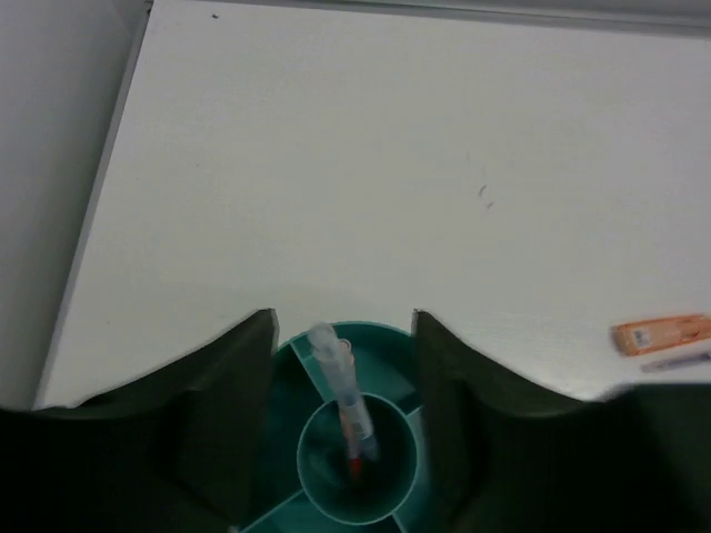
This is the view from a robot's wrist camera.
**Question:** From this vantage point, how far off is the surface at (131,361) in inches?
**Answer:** 13.4 in

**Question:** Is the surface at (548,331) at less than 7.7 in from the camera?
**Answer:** no

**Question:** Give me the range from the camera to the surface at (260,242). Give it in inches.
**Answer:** 14.9 in

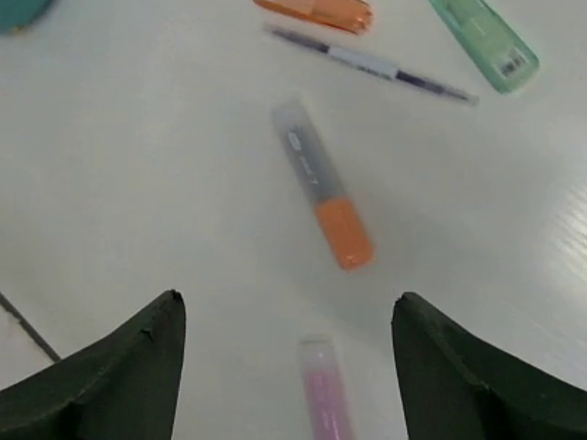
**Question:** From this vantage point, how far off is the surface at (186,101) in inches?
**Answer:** 16.4 in

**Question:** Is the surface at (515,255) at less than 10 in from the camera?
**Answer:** no

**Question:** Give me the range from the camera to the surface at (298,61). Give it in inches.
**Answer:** 15.0 in

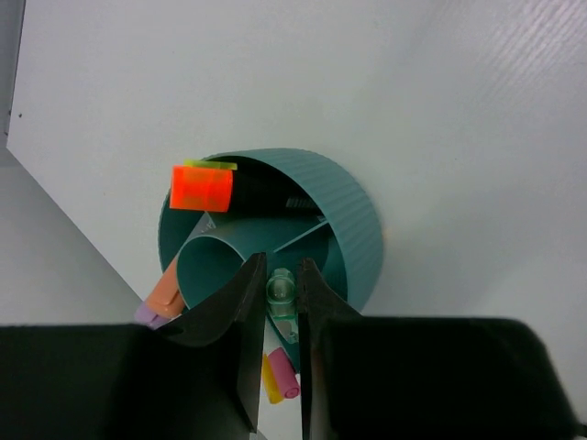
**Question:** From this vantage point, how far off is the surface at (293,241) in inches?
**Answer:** 8.4 in

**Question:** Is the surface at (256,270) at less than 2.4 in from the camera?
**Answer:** no

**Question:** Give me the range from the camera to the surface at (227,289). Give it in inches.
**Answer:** 4.1 in

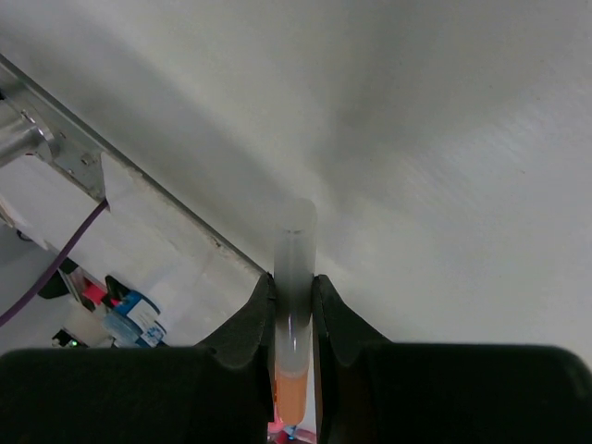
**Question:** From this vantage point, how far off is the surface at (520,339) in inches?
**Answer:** 8.0 in

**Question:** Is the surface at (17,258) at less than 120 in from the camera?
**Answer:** yes

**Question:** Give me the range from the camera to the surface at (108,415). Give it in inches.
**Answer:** 1.2 in

